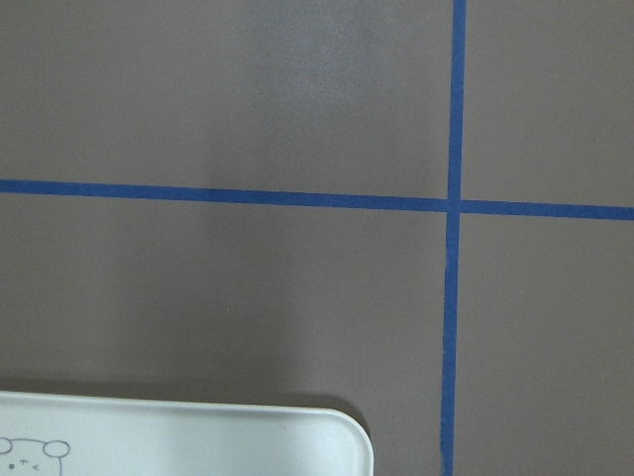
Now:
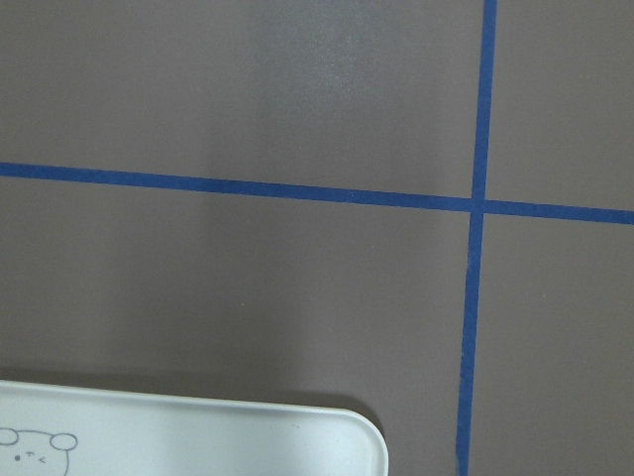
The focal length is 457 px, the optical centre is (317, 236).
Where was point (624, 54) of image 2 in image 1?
[591, 54]
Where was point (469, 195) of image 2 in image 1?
[445, 196]
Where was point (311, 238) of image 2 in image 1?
[293, 243]
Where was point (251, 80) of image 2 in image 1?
[229, 92]
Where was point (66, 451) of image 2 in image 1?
[59, 458]
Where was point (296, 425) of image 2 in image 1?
[284, 426]
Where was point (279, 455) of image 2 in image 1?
[268, 456]
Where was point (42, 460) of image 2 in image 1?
[35, 468]
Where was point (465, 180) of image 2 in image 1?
[440, 182]
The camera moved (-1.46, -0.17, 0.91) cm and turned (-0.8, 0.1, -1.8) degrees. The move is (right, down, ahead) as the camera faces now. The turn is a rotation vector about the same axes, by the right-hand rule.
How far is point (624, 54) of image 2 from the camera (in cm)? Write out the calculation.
Same point in image 1: (591, 54)
Lens distortion: small
Corrected for the turn = (591, 54) rotated by (0.8, -0.1, 1.8) degrees = (597, 56)
Disparity in x = 597 - 624 = -27 px
Pixels from centre = 597 - 317 = 280 px
Depth = (focal length · move right - pixels from centre · move ahead) / disparity = (457 · (-1.46) - 280 · 0.91) / (-27) = (-667.22 - 254.8) / (-27) = -922.02 / (-27) = 34.1 cm
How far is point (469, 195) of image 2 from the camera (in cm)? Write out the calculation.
Same point in image 1: (445, 196)
Lens distortion: small
Corrected for the turn = (445, 196) rotated by (0.8, -0.1, 1.8) degrees = (446, 194)
Disparity in x = 446 - 469 = -23 px
Pixels from centre = 446 - 317 = 129 px
Depth = (focal length · move right - pixels from centre · move ahead) / disparity = (457 · (-1.46) - 129 · 0.91) / (-23) = (-667.22 - 117.39) / (-23) = -784.61 / (-23) = 34.1 cm
